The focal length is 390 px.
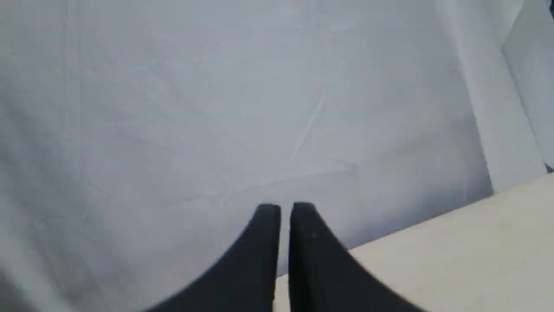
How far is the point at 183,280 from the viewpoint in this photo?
742 mm

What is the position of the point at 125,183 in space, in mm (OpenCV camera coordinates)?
(-272, 67, 696)

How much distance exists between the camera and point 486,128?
2.241 feet

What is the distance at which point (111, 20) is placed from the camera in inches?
24.98

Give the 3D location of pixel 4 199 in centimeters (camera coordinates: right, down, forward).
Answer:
(-49.1, 9.5, 69.8)

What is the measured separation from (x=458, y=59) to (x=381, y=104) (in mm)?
144

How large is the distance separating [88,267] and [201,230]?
0.742ft

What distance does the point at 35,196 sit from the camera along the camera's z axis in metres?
0.698

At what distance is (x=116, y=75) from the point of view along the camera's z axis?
65.3cm

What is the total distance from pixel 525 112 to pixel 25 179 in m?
0.886

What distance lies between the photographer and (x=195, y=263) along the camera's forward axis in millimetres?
736

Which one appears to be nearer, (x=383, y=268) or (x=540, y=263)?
(x=540, y=263)

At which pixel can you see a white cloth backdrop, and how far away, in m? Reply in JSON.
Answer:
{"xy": [216, 108], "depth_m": 0.667}

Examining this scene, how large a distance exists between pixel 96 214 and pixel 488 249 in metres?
0.645

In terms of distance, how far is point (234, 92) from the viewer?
0.661 meters

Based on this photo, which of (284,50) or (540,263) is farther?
(284,50)

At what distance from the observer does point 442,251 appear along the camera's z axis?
584 millimetres

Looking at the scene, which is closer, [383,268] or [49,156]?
[383,268]
